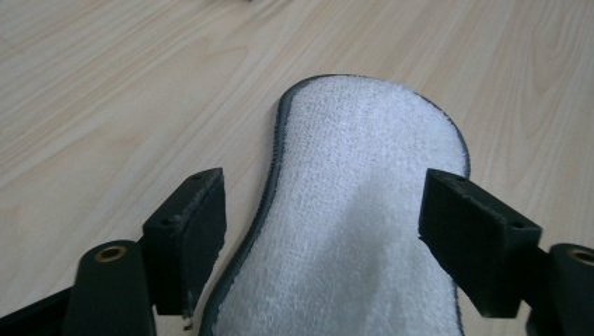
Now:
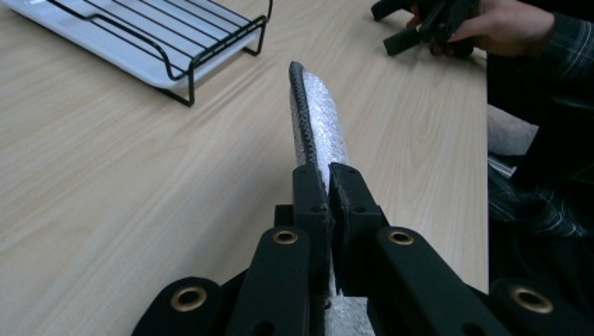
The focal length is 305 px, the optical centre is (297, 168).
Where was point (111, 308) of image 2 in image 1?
hidden
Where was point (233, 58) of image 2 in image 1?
out of view
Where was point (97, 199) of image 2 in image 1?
[145, 106]
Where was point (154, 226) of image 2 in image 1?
[211, 142]
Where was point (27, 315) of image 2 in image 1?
[76, 231]
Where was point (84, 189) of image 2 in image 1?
[130, 93]
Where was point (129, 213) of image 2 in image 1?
[181, 125]
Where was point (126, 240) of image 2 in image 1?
[179, 156]
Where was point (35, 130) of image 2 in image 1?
[73, 21]
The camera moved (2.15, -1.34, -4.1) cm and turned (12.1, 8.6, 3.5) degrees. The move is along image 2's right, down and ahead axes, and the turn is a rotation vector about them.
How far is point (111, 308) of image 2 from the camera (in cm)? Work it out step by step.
Match in image 1: hidden, so can't triangulate
Depth: about 14.9 cm
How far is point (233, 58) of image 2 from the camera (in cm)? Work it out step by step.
Match in image 1: out of view, so can't triangulate
Depth: about 30.3 cm
